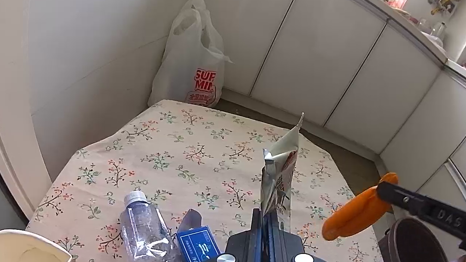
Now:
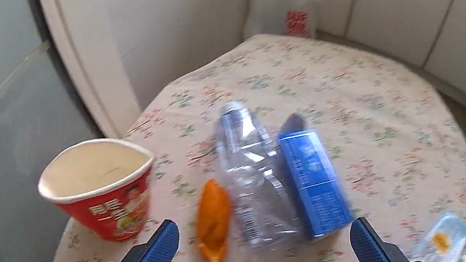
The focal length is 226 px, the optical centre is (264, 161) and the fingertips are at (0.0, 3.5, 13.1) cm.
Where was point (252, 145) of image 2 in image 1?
[154, 243]
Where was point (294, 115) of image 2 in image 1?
[191, 209]
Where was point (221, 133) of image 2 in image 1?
[126, 221]
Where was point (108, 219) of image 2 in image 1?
out of view
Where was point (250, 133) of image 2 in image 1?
[151, 230]
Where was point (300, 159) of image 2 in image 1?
[197, 256]
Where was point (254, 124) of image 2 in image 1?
[155, 219]
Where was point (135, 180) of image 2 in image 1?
out of view
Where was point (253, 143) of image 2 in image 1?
[155, 241]
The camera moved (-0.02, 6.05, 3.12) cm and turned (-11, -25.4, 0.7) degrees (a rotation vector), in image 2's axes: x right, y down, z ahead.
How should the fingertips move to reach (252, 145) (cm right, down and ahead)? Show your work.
Same point in image 1: (154, 243)
Lens distortion: too large to triangulate
Estimated depth: about 23.5 cm
Right of the camera = (x - centre x) * depth / focal length = (252 - 264) * 23.5 / 226 = -1.2 cm
Down from the camera = (y - centre y) * depth / focal length = (145 - 161) * 23.5 / 226 = -1.7 cm
Offset = (right, down, depth) - fingertips = (-1.2, -1.7, 23.5) - (0.0, 3.5, 13.1) = (-1.2, -5.2, 10.4) cm
Is that point where the fingertips would close? no
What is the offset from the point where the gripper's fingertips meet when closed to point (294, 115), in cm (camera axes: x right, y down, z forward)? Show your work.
Same point in image 1: (191, 209)
Lens distortion: too large to triangulate
Estimated depth: about 25.0 cm
Right of the camera = (x - centre x) * depth / focal length = (294 - 264) * 25.0 / 226 = 3.3 cm
Down from the camera = (y - centre y) * depth / focal length = (115 - 161) * 25.0 / 226 = -5.1 cm
Offset = (right, down, depth) - fingertips = (3.3, -5.1, 25.0) - (0.0, 3.5, 13.1) = (3.3, -8.6, 11.9) cm
Is that point where the fingertips would close? no
